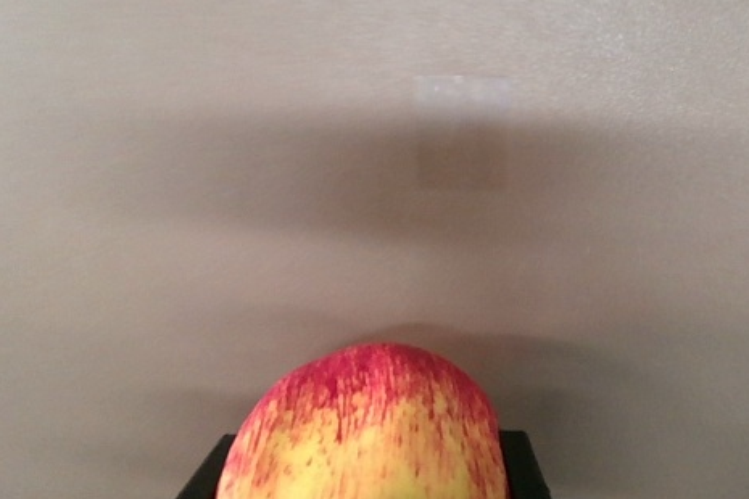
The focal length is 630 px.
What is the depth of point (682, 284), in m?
0.17
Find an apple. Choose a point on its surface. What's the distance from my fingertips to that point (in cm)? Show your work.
Where the fingertips would meet: pixel (374, 461), depth ≈ 16.4 cm
Apple: pixel (364, 488), depth ≈ 11.6 cm
Forward = object depth - fingertip depth = 11.6 - 16.4 = -4.8 cm
Right of the fingertips ≈ 0.1 cm
Down from the fingertips ≈ -1.3 cm
Total distance = √(forward² + right² + down²) = √((-4.8)² + 0.1² + (-1.3)²) = 5.0 cm
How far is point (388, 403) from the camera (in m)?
0.13
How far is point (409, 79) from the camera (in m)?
0.16
